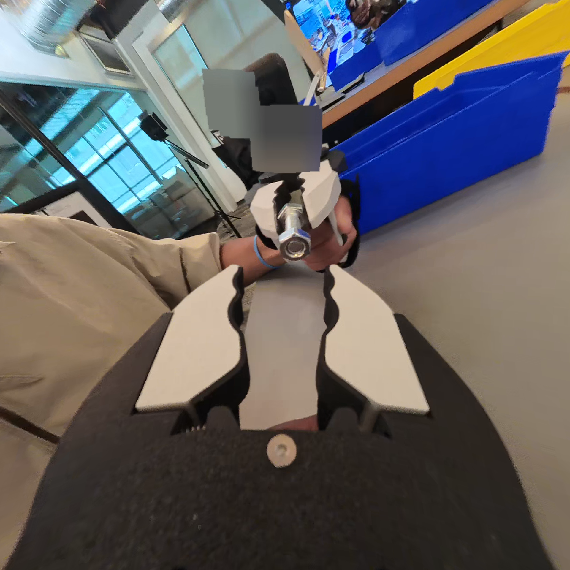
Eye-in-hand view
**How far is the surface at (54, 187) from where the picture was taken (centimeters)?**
Approximately 350.7 cm.

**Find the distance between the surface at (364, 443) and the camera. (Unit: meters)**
It's 0.050 m away.

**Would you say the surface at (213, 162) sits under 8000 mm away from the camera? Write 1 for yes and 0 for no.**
1

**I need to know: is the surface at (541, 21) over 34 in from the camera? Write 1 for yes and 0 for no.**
0

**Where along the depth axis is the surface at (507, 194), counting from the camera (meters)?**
The camera is 0.288 m from the surface at (507, 194).

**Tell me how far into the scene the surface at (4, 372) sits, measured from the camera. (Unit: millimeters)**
About 233 mm from the camera.

